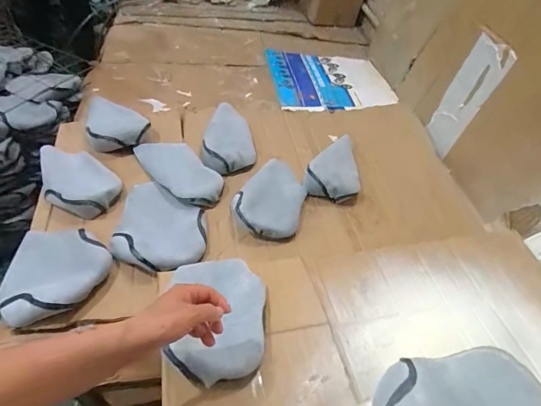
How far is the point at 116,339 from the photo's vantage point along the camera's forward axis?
382 mm

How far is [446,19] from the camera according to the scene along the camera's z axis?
4.263 feet

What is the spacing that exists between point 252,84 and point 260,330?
1027mm

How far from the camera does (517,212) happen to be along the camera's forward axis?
0.90m

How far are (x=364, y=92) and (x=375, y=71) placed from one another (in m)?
0.10

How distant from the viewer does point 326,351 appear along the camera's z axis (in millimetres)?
616

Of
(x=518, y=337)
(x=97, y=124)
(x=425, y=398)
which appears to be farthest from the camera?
(x=97, y=124)

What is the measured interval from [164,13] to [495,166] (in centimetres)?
153.0

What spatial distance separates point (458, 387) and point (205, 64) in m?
1.34

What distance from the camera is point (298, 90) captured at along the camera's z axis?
4.577 ft

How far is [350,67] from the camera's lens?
156.1cm

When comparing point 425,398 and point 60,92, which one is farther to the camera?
point 60,92

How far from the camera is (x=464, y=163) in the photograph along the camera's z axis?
115.1 centimetres

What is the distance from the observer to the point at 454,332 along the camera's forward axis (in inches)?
25.86

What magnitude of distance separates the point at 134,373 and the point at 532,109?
1.18 m

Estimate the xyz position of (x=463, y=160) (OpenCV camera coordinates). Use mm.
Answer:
(605, -132, 1151)

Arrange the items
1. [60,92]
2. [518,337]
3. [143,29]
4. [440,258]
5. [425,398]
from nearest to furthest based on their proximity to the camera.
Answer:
[425,398] → [518,337] → [440,258] → [60,92] → [143,29]

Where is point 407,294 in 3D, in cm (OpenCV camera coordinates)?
(26.5, 17.6, 71.0)

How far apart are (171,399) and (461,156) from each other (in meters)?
1.06

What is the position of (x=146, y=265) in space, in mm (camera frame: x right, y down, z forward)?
(-256, 130, 757)

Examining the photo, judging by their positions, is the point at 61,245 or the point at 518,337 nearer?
the point at 518,337

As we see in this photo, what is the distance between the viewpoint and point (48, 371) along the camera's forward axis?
0.35 metres

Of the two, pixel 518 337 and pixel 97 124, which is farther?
pixel 97 124
